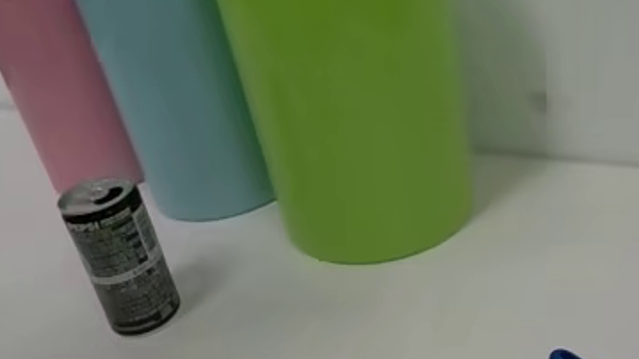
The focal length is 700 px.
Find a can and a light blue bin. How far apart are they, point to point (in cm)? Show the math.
Can: at (120, 255), depth ~ 45.3 cm
Light blue bin: at (180, 70), depth ~ 53.8 cm
Offset in the image plane ~ 13.6 cm
Depth offset = 53.8 - 45.3 = 8.5 cm
Straight-line distance = sqrt(offset in the image plane**2 + depth offset**2) = sqrt(13.6**2 + 8.5**2) = 16.0 cm
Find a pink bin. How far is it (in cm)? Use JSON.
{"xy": [47, 59], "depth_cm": 63.3}
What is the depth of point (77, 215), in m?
0.438
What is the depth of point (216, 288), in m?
0.512
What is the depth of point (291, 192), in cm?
49.9
